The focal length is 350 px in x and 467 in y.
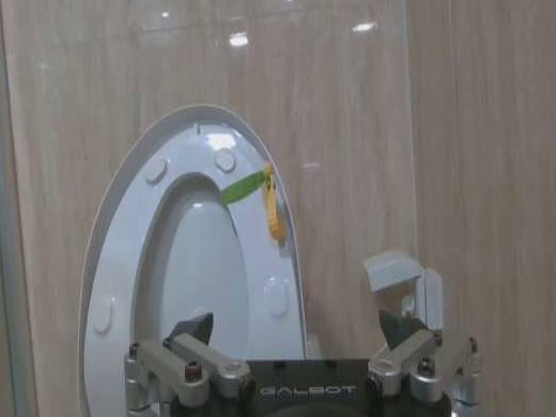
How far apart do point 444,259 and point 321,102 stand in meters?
0.416

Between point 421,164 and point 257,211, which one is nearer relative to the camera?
point 257,211

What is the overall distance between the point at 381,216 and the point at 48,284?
2.955 feet

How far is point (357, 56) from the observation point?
883 mm

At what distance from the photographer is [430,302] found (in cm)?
71.6

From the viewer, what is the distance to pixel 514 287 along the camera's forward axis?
46.4cm

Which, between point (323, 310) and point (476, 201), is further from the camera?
point (323, 310)

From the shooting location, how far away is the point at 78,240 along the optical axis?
93.5 centimetres

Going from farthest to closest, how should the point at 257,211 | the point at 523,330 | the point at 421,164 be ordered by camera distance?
the point at 421,164 > the point at 257,211 > the point at 523,330

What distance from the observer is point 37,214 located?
94.8 cm

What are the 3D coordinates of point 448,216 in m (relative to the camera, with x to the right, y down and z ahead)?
(0.336, 0.012, 0.672)

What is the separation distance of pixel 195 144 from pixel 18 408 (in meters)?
0.783

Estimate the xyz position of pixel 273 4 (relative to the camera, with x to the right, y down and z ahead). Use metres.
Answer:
(-0.013, -0.394, 0.895)

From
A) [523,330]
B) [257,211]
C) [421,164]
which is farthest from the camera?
[421,164]

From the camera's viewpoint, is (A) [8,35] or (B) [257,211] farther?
(A) [8,35]

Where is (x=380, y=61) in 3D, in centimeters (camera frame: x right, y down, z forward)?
(26.0, -28.1, 87.8)

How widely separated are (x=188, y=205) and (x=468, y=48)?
532 millimetres

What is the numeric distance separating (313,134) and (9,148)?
837 mm

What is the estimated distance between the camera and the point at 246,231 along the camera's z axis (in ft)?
1.928

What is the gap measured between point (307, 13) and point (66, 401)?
0.995m

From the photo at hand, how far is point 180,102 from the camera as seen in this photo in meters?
0.922

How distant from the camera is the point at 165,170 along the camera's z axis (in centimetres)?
64.3

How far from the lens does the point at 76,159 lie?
37.12 inches
